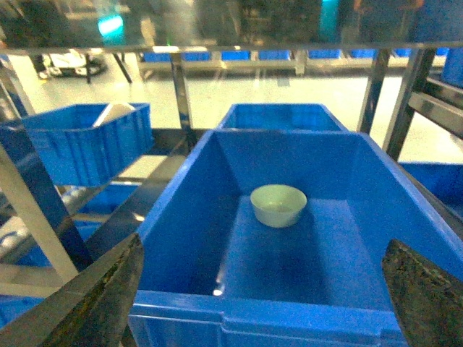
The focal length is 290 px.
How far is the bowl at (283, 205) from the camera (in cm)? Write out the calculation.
Actual size ≈ 11.3 cm
Edge pixels: (254, 208), (306, 203)
Apparent size = √((306 - 254)² + (208 - 203)²) = 52 px
Distance from the camera = focal length × actual size / apparent size = 290 × 11.3 / 52 = 63.0 cm
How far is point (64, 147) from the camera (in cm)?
76.2
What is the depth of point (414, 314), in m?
0.084
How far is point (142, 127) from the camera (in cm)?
104.9
